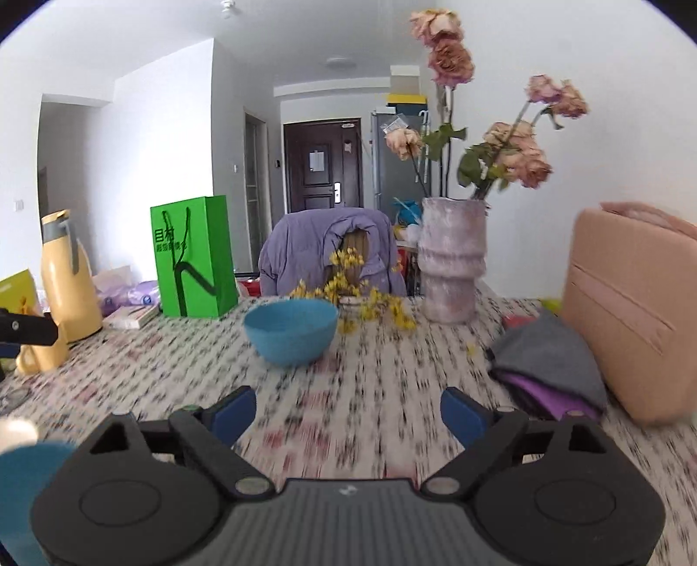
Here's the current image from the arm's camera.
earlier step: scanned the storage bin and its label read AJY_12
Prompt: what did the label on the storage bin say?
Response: it said AJY_12

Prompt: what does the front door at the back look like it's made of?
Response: dark wood, by the look of it

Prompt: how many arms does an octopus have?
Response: an octopus has eight arms.

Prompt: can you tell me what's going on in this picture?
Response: a gripper is facing a patterned table in a home, with a bowl, a bag, a jug and a vase of flowers on it, and a front door in the background.

Prompt: how far away is the spot at pixel 567,371 from the camera in this shot
Response: ~0.335 metres.

Prompt: Distance from camera: which is greater, the green bag at 192,257 or the spot at pixel 229,127?
Response: The spot at pixel 229,127.

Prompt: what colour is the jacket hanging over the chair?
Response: it's a light greyish purple.

